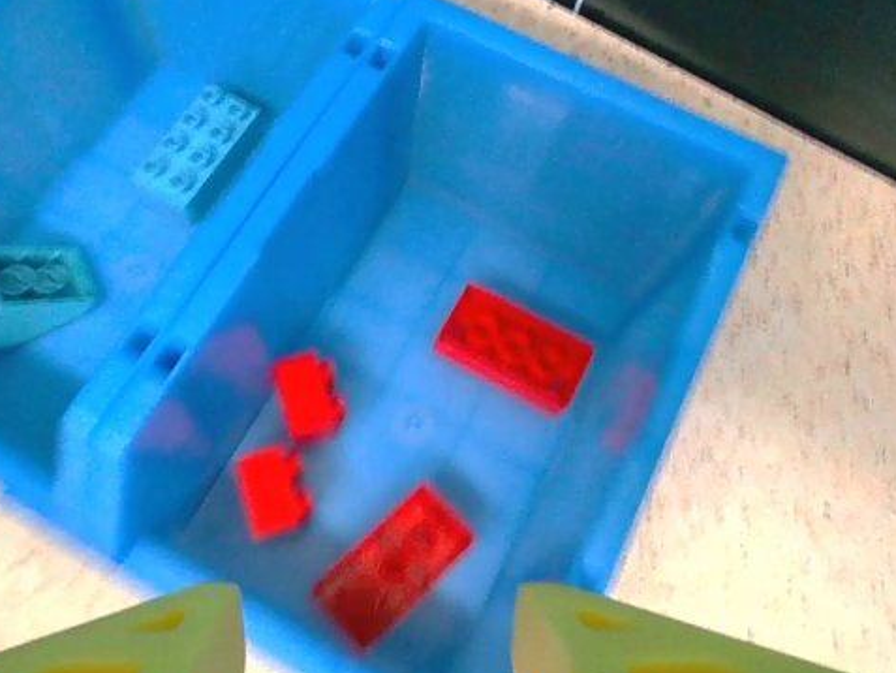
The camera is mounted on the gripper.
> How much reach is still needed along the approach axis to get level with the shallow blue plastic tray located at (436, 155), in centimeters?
~27.7 centimeters
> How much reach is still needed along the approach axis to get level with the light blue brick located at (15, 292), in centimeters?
~22.6 centimeters
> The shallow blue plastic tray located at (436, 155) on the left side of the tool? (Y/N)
N
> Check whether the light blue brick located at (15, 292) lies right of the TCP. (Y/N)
N
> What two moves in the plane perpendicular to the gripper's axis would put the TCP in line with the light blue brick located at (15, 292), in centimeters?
15.5 centimeters to the left / 4.8 centimeters down
